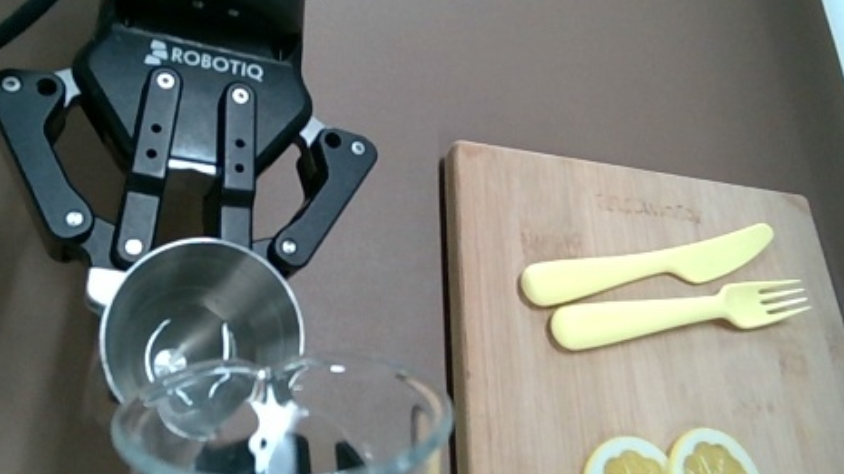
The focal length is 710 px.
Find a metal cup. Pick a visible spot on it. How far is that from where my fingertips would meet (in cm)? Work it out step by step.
Where the fingertips would meet: pixel (318, 467), depth ≈ 16.4 cm
Metal cup: pixel (196, 300), depth ≈ 18.2 cm
Forward = object depth - fingertip depth = 18.2 - 16.4 = 1.8 cm
Right of the fingertips ≈ -3.3 cm
Down from the fingertips ≈ -3.7 cm
Distance = sqrt(forward^2 + right^2 + down^2) = sqrt(1.8^2 + (-3.3)^2 + (-3.7)^2) = 5.3 cm
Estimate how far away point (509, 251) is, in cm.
35.7
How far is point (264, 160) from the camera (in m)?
0.21
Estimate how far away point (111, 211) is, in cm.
33.0
